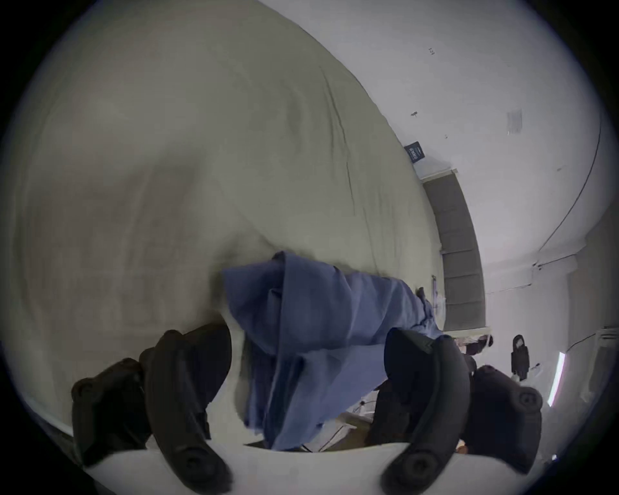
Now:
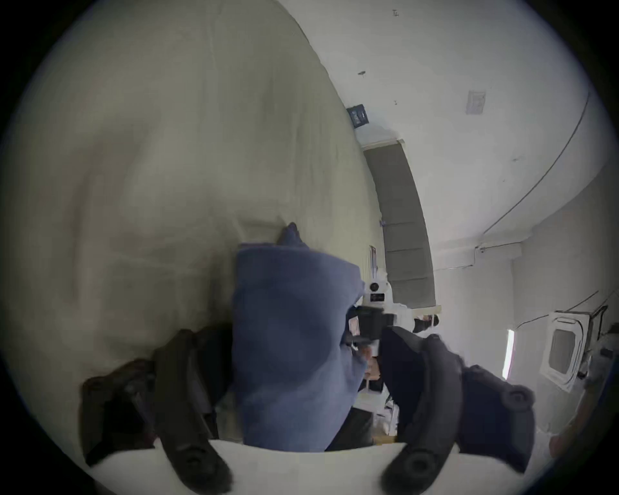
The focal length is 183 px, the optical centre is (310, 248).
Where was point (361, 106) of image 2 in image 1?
[417, 143]
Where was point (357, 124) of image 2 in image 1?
[414, 159]
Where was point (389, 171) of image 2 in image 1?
[446, 202]
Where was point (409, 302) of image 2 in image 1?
[463, 324]
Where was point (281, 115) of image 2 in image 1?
[387, 211]
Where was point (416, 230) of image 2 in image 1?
[471, 257]
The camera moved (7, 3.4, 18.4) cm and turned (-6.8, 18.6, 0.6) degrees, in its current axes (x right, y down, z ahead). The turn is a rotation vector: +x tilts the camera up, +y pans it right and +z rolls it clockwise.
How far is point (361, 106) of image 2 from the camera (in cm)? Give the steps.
In image 1: (417, 143)
Lens distortion: too large to triangulate
Depth ≈ 90.1 cm
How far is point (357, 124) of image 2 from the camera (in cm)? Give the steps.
In image 1: (414, 159)
Lens distortion: too large to triangulate
Depth ≈ 104.1 cm
